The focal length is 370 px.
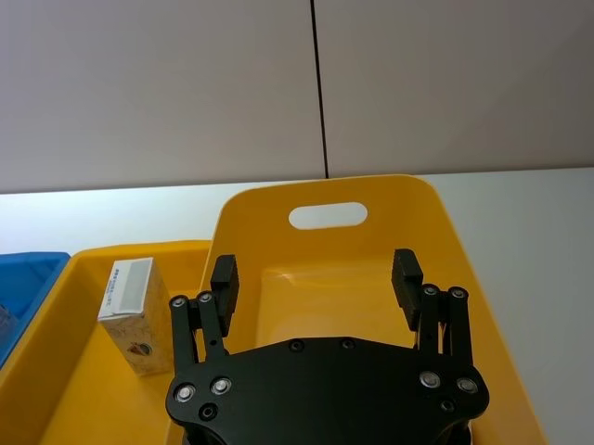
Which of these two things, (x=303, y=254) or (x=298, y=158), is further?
(x=298, y=158)

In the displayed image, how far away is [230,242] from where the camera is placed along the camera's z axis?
1.154 feet

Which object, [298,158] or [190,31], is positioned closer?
[190,31]

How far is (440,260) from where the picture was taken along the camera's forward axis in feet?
1.07

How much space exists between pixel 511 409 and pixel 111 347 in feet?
1.20

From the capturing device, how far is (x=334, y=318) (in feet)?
1.25

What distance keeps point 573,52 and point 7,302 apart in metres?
0.72

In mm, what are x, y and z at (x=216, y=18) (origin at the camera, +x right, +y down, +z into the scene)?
(-93, -230, 409)

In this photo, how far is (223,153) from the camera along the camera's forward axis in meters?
0.55

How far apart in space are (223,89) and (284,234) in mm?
215

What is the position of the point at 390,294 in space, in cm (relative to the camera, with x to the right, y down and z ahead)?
(10.0, 8.0, 39.8)

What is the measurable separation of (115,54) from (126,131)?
0.374 ft

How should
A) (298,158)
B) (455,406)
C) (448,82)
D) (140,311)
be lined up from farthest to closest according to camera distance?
(298,158) → (448,82) → (140,311) → (455,406)

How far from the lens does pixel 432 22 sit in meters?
0.40

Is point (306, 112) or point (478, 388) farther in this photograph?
point (306, 112)

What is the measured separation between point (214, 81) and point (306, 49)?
0.407 feet

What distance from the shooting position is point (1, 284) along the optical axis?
41.2cm

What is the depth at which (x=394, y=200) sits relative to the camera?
0.37m

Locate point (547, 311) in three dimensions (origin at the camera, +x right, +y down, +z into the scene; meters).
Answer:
(0.255, 0.092, 0.371)

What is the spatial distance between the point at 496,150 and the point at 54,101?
62.6cm

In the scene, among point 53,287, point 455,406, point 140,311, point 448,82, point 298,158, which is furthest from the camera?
point 298,158

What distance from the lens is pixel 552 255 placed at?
42.2cm

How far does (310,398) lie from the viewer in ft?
0.34
